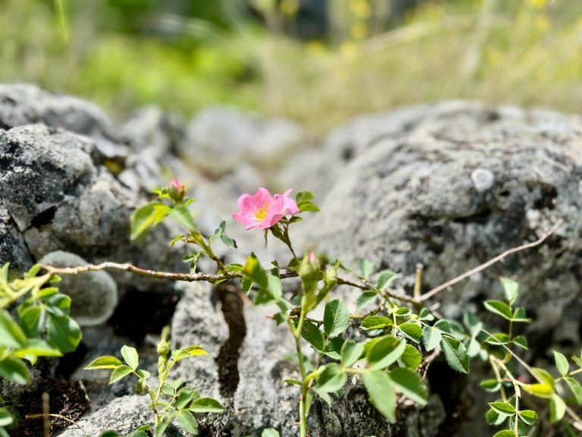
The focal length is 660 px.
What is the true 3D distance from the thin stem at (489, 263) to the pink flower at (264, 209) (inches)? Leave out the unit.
5.6
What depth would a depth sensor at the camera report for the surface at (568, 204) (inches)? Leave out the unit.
17.5
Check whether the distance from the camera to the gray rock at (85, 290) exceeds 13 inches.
Yes
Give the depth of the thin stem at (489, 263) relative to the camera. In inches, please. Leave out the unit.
15.9
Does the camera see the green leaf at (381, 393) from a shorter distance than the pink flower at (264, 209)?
Yes
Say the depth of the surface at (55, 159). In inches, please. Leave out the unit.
16.1
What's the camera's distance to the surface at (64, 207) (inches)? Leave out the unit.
16.2
